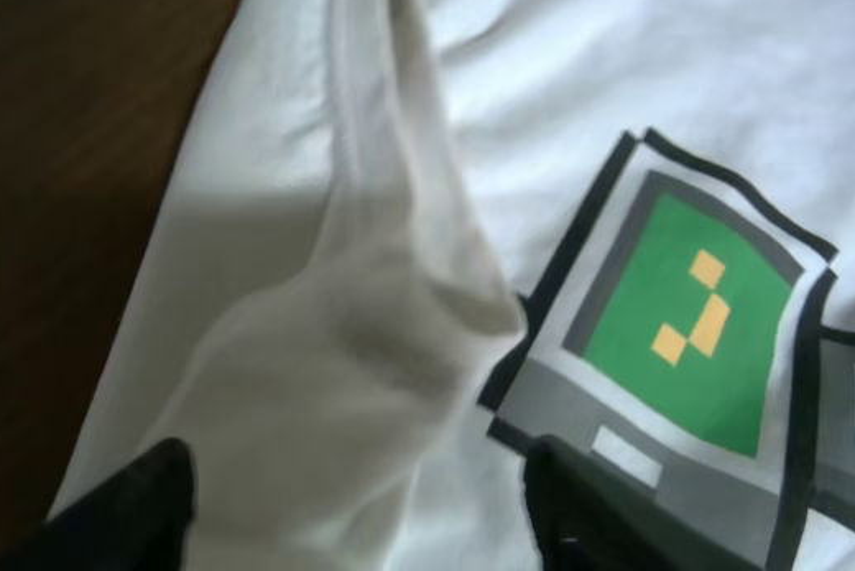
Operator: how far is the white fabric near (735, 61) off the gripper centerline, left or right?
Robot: right by 126 mm
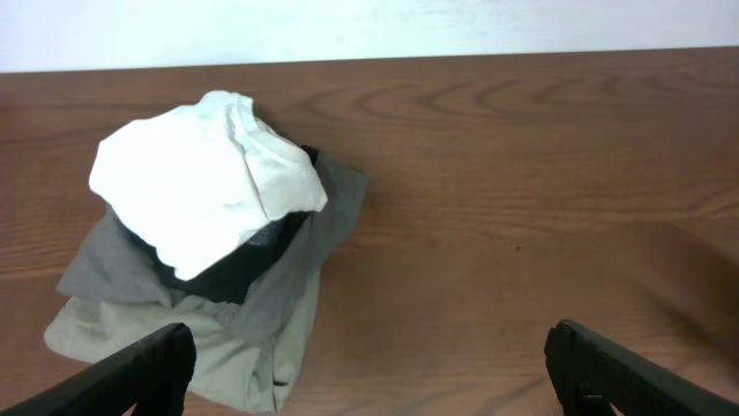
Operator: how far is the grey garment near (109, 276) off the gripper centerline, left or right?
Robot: left by 290 mm
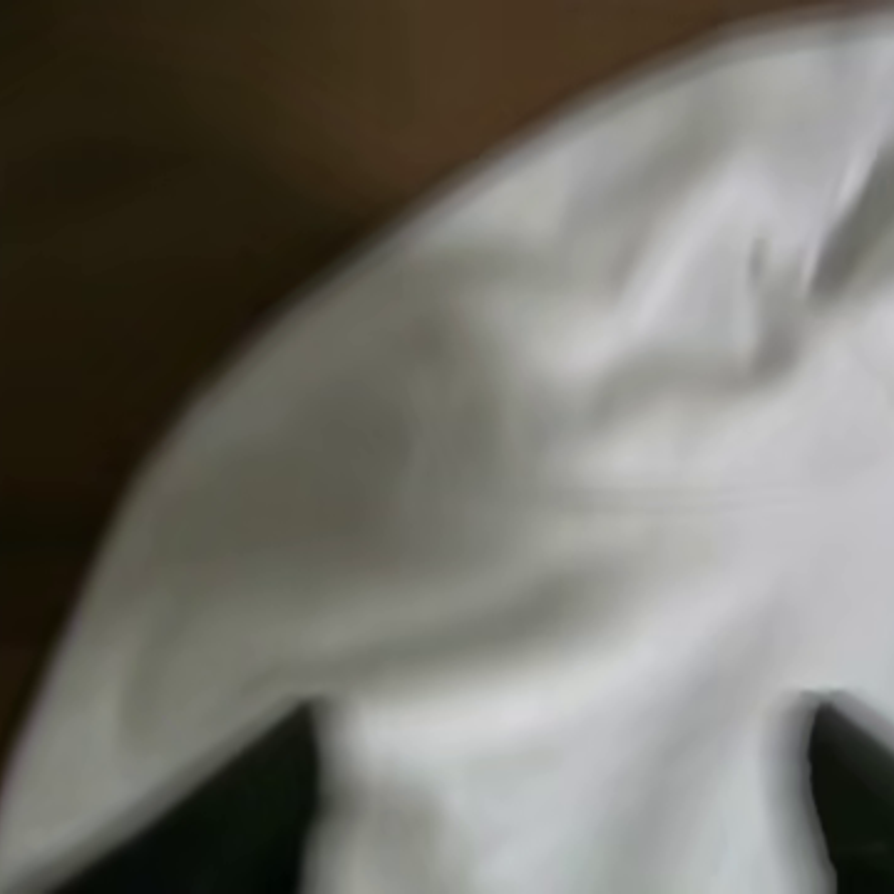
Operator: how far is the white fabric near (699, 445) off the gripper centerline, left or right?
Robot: right by 32 mm
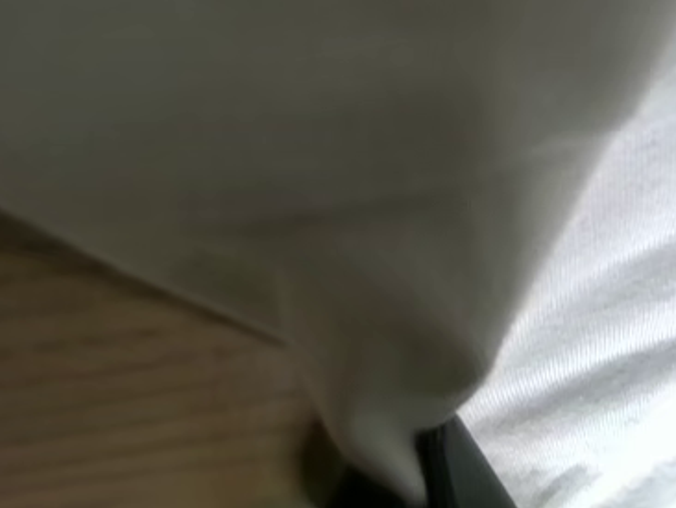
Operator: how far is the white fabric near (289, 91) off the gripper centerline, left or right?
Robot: left by 13 mm
